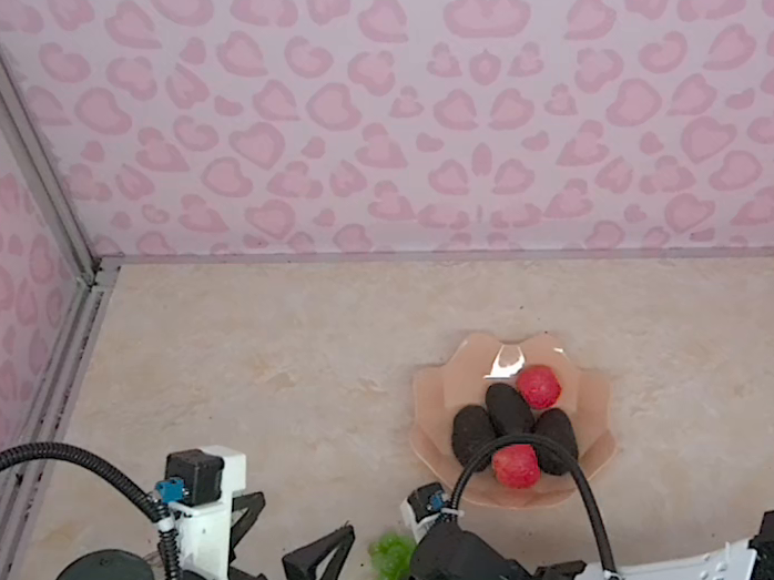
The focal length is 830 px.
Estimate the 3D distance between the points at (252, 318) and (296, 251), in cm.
14.7
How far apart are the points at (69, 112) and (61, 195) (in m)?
0.14
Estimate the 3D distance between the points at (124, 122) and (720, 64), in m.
0.77
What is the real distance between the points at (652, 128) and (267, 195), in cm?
54.0
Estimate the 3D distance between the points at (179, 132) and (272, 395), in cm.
37.1
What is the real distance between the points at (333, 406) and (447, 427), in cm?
15.9
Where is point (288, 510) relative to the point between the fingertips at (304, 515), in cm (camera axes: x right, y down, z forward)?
-6.6, 6.1, 29.5
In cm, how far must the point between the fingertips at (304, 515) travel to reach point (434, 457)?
33.1
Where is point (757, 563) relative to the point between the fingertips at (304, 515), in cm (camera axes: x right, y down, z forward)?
30.9, -0.1, -14.2
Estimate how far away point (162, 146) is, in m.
1.12
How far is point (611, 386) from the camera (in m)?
1.08
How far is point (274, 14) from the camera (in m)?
0.98
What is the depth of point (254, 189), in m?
1.17
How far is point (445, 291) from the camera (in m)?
1.20
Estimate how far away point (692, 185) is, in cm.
118.4
